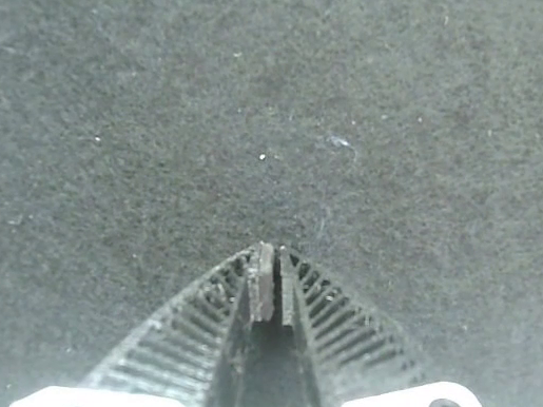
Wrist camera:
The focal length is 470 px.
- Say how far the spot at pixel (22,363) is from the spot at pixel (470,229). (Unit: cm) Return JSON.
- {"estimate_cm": 13.0}
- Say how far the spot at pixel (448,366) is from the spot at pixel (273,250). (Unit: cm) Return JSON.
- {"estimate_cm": 5.6}
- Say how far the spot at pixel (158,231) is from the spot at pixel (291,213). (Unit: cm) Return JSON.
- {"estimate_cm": 3.7}
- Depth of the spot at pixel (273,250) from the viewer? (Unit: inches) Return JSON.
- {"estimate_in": 5.0}
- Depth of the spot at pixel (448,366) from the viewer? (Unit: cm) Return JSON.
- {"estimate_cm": 12.6}
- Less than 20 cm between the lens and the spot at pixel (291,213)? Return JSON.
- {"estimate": true}
